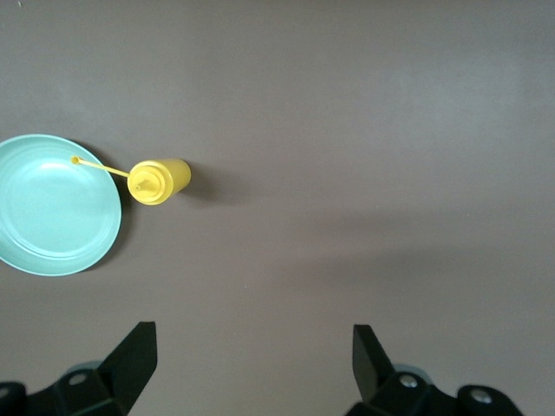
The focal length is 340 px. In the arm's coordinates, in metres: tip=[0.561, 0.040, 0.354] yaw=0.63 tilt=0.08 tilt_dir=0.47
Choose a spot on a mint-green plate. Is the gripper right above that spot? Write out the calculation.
Mint-green plate: pixel (61, 205)
Spot straight below the gripper: (251, 219)
Gap right in the picture ≈ -0.272 m
Gap up in the picture ≈ 0.029 m
Picture right, in the arm's axes = (cos(yaw), sin(yaw)) = (cos(0.63), sin(0.63)) = (0.808, 0.589)
Picture up, in the arm's axes = (-sin(yaw), cos(yaw)) = (-0.589, 0.808)
Move = gap right × picture right + gap up × picture up = -0.272 × (0.808, 0.589) + 0.029 × (-0.589, 0.808) = (-0.237, -0.137) m
Goal = tip + move = (0.561, 0.040) + (-0.237, -0.137) = (0.324, -0.097) m
Distance to move = √((-0.237)² + (-0.137)²) = 0.274 m
Lined up (within 0.02 m)? 0.274 ≥ 0.02, so no
